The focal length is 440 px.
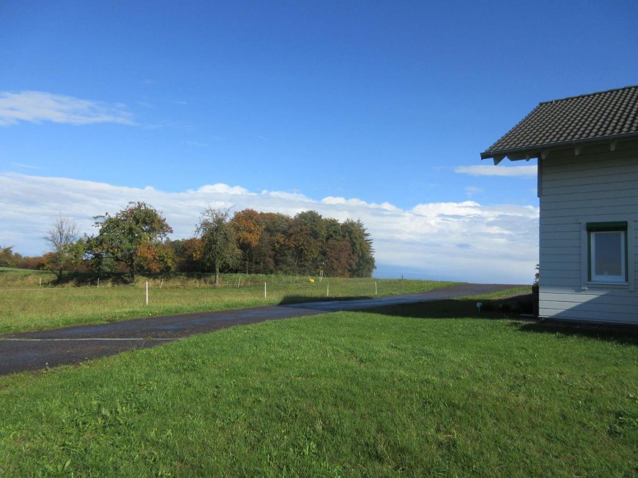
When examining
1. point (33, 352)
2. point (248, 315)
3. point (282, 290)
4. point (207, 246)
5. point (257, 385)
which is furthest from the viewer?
point (207, 246)

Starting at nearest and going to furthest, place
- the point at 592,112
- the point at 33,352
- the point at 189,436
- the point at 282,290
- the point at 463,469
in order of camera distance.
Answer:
the point at 463,469, the point at 189,436, the point at 33,352, the point at 592,112, the point at 282,290

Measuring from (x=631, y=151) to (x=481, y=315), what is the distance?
239 inches

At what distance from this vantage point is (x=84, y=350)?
30.3 ft

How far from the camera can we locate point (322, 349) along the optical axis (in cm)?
817

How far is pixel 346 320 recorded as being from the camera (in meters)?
12.8

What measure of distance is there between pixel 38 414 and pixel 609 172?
12.5 meters

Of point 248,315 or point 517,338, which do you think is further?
point 248,315

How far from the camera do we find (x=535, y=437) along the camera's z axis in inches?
160

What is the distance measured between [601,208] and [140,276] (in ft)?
167

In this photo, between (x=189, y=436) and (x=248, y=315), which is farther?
(x=248, y=315)

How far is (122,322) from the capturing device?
1422 cm

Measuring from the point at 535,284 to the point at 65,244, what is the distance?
5275 centimetres

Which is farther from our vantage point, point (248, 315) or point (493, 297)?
point (493, 297)

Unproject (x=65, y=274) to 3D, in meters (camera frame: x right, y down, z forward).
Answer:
(-31.07, 4.34, 54.12)

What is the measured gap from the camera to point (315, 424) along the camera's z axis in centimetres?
448

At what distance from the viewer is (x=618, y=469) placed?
3518 millimetres

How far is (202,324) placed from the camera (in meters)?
13.5

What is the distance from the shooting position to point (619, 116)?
11273mm

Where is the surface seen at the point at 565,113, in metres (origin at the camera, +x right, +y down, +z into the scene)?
(7.17, -3.63, 12.80)

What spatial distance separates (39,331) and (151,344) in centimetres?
495

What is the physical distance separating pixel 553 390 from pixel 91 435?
5282mm

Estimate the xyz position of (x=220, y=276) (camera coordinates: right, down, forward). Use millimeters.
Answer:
(-11369, 4321, 50875)
